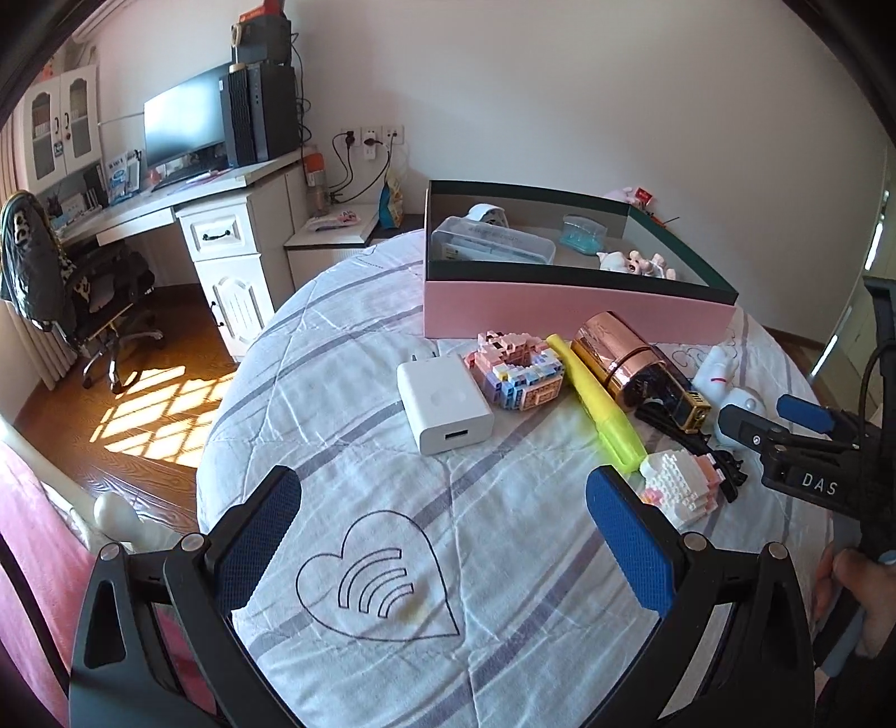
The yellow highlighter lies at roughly 16.6 cm from the camera.
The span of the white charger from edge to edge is 4.0 cm.
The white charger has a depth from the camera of 17.0 cm.
